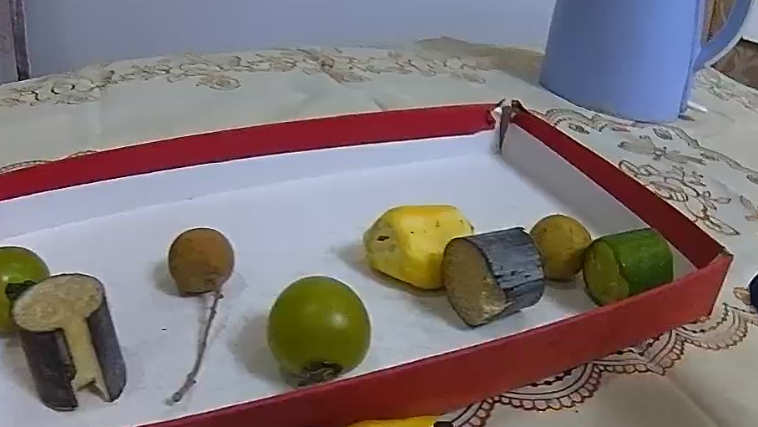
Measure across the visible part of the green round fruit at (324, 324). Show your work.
Physical size ≈ 3.4 cm
Edges: (270, 349), (364, 307)
Apparent size = √((364 − 270)² + (349 − 307)²) = 103 px
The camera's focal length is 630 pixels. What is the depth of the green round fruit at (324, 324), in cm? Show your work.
Distance = focal length × physical size ÷ apparent size = 630 × 3.4 ÷ 103 = 20.8 cm
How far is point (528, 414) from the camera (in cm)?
21.5
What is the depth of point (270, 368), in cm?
22.0
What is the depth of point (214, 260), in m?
0.24
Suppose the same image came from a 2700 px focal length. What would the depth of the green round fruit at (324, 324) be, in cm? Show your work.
Distance = focal length × physical size ÷ apparent size = 2700 × 3.4 ÷ 103 = 89.1 cm
